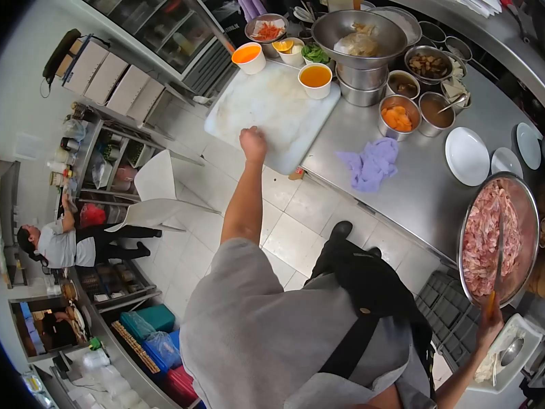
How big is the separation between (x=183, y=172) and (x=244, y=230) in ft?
5.190

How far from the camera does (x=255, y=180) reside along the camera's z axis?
0.497 metres

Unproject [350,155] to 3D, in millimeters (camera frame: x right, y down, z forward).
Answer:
(224, -142, 567)

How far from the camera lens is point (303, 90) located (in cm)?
60.2

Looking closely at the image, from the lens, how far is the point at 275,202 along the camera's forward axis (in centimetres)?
151.5

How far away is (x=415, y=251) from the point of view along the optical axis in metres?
1.114

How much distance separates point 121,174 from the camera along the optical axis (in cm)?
163.1

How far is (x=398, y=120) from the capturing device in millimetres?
505

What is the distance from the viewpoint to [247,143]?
0.546 meters

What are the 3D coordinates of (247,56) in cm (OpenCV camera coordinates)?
(-10.6, -55.5, 65.2)

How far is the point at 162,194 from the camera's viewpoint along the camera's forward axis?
1228mm

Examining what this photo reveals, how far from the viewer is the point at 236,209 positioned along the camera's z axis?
1.350 ft

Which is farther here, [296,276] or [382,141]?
[296,276]

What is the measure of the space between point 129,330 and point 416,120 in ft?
7.322

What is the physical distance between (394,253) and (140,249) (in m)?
2.289

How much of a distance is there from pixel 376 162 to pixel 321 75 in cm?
28.6

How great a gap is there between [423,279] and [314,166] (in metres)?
1.214

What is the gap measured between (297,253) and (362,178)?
0.978 meters

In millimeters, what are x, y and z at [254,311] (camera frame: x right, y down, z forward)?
(-18, 101, 181)
